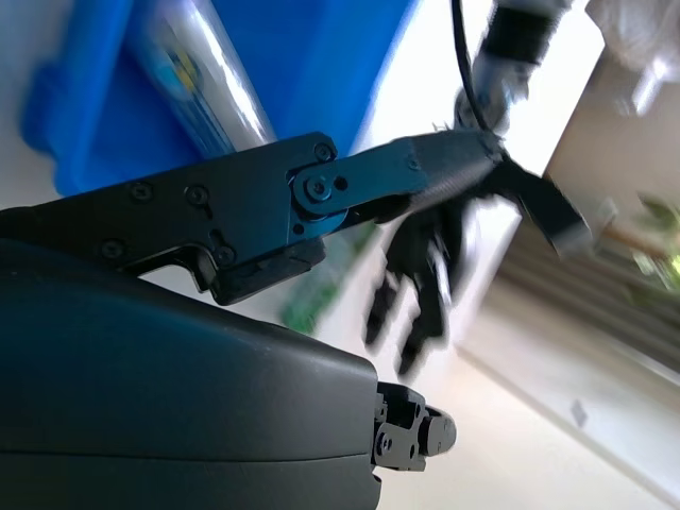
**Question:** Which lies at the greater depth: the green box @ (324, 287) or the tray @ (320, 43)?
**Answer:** The green box.

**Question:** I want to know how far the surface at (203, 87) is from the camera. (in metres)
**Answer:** 0.23 m from the camera.

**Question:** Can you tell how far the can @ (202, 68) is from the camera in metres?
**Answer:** The camera is 0.22 m from the can @ (202, 68).

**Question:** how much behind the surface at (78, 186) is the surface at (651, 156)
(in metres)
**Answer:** The surface at (651, 156) is farther by 1.88 m.

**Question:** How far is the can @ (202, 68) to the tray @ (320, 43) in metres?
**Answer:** My estimate is 0.12 m.

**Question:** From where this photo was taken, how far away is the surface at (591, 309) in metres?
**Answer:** 2.41 m or so.

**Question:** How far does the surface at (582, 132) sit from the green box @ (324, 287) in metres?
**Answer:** They're about 2.27 m apart.

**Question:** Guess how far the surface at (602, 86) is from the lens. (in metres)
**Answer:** 2.08 m, roughly.

